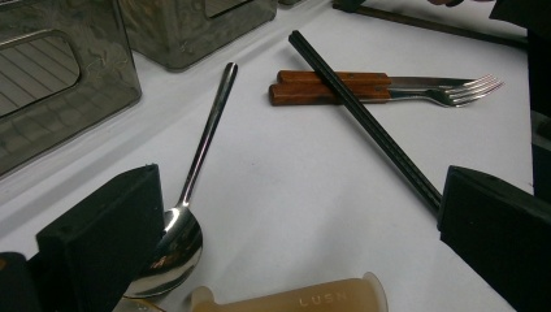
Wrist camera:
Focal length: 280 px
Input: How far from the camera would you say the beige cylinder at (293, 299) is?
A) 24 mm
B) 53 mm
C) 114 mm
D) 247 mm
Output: C) 114 mm
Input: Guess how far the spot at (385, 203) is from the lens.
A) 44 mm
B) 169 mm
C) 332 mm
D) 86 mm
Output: B) 169 mm
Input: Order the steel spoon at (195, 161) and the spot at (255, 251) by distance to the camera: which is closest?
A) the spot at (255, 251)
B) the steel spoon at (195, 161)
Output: A) the spot at (255, 251)
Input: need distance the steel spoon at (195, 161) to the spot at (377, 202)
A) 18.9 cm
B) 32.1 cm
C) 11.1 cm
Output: C) 11.1 cm
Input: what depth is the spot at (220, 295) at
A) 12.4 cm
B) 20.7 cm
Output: A) 12.4 cm
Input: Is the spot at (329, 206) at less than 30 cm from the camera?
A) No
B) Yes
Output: B) Yes
